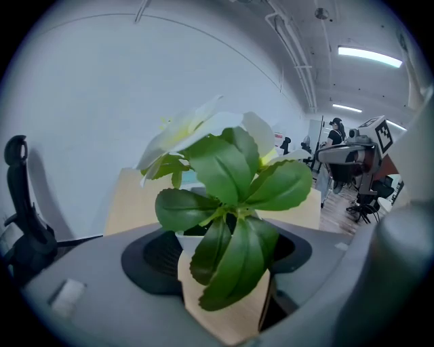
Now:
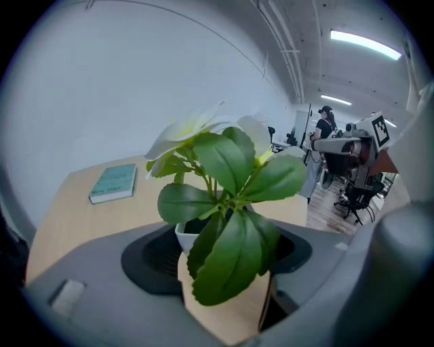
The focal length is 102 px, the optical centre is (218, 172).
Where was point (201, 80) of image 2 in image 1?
[234, 99]
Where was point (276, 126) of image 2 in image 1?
[291, 136]
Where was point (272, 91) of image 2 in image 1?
[288, 104]
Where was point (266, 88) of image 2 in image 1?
[282, 101]
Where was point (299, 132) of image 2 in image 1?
[313, 141]
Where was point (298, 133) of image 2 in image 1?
[312, 142]
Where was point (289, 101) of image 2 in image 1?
[303, 111]
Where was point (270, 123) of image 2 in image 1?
[286, 133]
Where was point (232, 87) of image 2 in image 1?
[256, 103]
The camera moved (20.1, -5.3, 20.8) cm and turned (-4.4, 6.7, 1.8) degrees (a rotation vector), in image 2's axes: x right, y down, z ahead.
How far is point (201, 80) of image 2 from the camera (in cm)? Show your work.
In image 1: (234, 99)
Lens distortion: too large to triangulate
Estimated depth ~ 77.5 cm
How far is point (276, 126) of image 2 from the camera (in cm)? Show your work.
In image 1: (291, 136)
Lens distortion: too large to triangulate
Estimated depth ~ 267.0 cm
